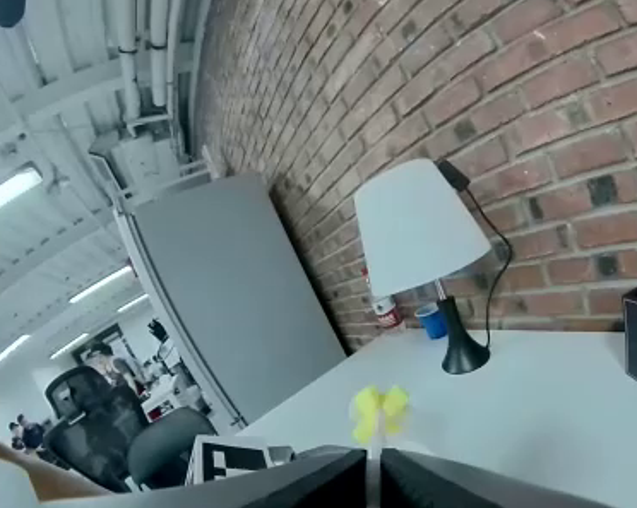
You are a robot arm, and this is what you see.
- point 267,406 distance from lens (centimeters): 85.8
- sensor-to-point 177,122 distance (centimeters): 196.4
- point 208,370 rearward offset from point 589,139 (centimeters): 57.8
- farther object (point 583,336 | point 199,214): point 199,214
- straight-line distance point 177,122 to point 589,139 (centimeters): 241.5
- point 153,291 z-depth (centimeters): 83.2
